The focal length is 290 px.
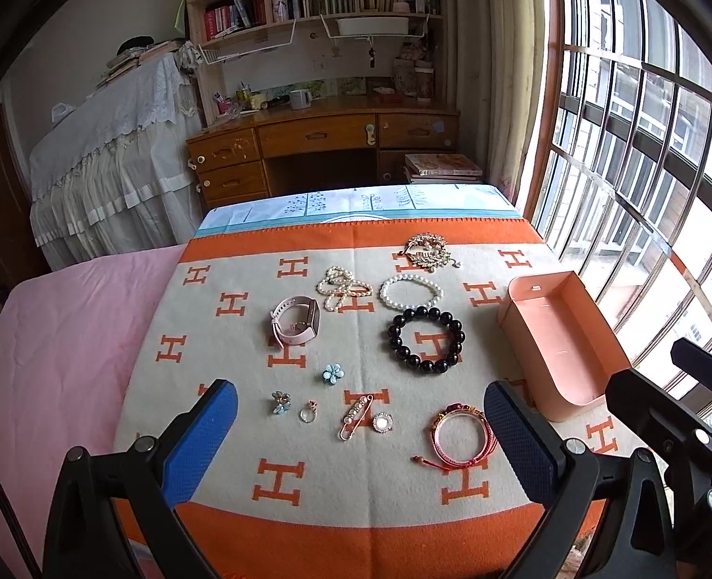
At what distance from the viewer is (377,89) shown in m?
1.32

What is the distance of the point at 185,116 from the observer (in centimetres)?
107.4

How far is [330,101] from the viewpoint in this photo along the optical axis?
1201 millimetres

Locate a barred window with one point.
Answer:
(645,168)

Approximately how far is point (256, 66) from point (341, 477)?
5.930ft

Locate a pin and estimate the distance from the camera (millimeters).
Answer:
(356, 416), 269 millimeters

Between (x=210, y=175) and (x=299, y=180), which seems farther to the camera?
(x=299, y=180)

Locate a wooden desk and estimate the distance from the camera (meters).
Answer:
(322, 139), 1.089 meters

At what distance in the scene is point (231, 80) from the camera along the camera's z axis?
1.24m

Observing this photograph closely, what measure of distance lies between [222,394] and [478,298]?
1.133 ft

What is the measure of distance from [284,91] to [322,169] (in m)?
0.60

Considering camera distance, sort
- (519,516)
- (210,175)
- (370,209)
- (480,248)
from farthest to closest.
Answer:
(210,175) > (370,209) > (480,248) > (519,516)

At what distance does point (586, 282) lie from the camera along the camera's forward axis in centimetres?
72.4

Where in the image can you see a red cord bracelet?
[462,436]

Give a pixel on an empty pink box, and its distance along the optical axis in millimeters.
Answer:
(562, 343), 298 millimeters

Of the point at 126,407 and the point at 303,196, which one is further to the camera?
the point at 303,196

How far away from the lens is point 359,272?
1.366 ft

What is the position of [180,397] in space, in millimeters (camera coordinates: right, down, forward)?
(-212, 128, 288)

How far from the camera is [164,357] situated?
32.9 cm

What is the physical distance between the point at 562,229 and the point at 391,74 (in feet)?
3.90

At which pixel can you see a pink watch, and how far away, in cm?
(296, 324), 34.8 cm

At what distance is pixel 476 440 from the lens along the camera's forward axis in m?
0.24

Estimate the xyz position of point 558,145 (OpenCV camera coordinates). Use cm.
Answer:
(69.3, -50.3, 73.8)
